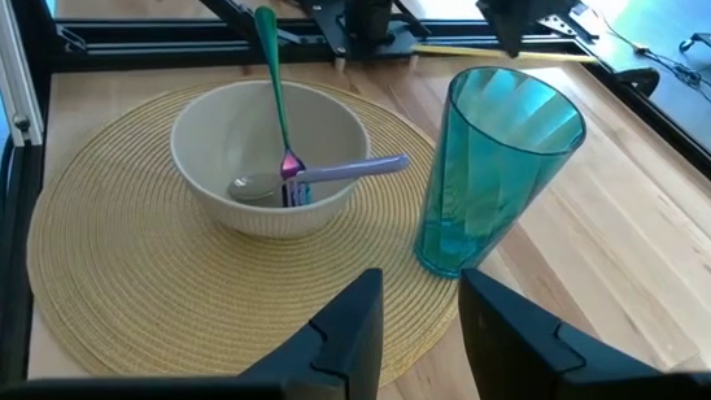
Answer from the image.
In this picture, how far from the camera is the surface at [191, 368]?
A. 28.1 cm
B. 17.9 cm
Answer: A. 28.1 cm
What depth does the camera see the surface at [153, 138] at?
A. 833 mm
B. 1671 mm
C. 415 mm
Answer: C. 415 mm
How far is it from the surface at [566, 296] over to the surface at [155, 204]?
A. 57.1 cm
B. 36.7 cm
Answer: B. 36.7 cm
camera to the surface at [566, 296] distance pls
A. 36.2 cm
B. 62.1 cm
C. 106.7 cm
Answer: A. 36.2 cm
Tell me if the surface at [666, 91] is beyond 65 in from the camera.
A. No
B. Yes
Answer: B. Yes
